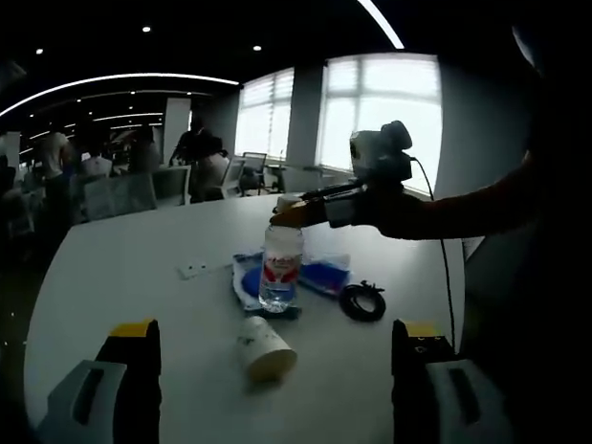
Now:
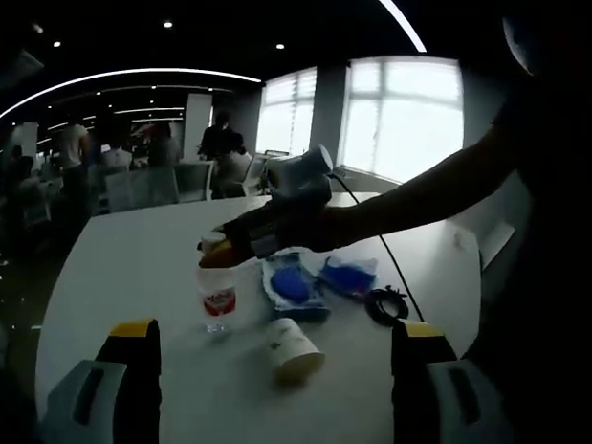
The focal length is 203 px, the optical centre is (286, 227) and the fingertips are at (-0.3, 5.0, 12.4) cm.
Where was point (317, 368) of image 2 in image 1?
[290, 366]
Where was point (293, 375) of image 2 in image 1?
[267, 372]
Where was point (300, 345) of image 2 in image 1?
[272, 342]
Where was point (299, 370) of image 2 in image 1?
[273, 367]
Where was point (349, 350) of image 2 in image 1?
[323, 347]
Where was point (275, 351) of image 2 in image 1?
[248, 347]
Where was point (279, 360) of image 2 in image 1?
[252, 356]
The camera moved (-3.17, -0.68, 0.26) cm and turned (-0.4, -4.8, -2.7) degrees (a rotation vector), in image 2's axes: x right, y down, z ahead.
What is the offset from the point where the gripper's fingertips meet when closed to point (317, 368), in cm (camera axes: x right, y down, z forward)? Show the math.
In image 1: (290, 366)
Lens distortion: too large to triangulate
Depth ≈ 24.3 cm
Right of the camera ≈ 4.7 cm
Down from the camera ≈ 20.8 cm
Offset = (right, down, depth) - fingertips = (4.7, 20.8, 24.3) - (-0.3, 5.0, 12.4) = (5.0, 15.8, 11.9) cm
Between the fingers? no
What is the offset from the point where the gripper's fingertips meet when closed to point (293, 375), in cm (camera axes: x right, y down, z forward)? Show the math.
In image 1: (267, 372)
Lens distortion: too large to triangulate
Depth ≈ 23.0 cm
Right of the camera ≈ 1.0 cm
Down from the camera ≈ 20.9 cm
Offset = (right, down, depth) - fingertips = (1.0, 20.9, 23.0) - (-0.3, 5.0, 12.4) = (1.3, 15.9, 10.6) cm
Between the fingers? no
